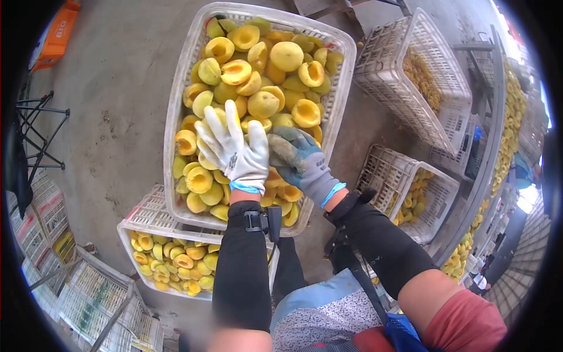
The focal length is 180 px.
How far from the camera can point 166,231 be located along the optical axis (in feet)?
1.294

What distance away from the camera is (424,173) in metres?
0.713

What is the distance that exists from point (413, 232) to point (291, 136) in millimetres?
874

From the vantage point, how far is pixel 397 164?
0.546 metres

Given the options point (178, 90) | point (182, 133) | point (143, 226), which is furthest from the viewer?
point (143, 226)

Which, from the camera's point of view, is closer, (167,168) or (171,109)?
(171,109)

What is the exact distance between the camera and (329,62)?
1.181ft

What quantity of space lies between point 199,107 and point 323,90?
0.282 meters

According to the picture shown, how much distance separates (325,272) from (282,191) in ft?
2.607

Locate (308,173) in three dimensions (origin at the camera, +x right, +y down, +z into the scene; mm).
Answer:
(49, 1, 321)

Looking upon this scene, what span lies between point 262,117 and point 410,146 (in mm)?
809

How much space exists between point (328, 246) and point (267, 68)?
82.7 cm

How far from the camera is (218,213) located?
414mm

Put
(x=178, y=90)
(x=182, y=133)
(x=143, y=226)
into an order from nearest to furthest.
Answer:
(x=178, y=90), (x=182, y=133), (x=143, y=226)

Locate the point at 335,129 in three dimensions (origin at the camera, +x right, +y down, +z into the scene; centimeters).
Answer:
(11.8, -9.5, 37.3)

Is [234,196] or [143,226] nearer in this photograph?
[234,196]

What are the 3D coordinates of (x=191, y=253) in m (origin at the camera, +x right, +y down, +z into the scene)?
(-0.253, 0.227, 0.430)

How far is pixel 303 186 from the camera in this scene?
32.8 cm

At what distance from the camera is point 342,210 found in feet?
0.992

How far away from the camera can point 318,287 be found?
0.446 meters

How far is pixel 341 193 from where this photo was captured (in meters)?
0.320

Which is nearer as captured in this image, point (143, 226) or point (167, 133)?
point (167, 133)

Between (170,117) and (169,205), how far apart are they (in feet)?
0.686
